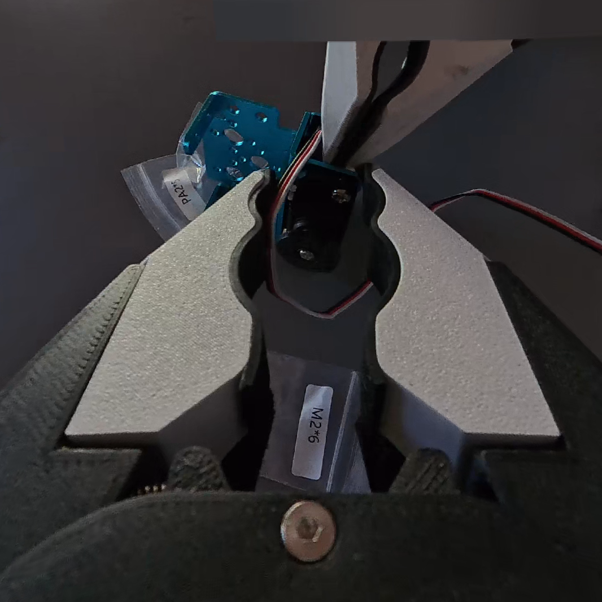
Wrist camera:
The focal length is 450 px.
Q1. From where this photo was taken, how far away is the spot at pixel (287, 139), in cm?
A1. 15.4

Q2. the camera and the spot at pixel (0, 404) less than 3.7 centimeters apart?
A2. No

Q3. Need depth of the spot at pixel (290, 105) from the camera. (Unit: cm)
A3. 21.3

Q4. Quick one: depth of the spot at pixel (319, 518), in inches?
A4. 2.3

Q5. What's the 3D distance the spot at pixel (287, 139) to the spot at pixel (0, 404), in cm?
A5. 11.5

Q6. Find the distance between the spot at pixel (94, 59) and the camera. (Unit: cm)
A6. 24.0

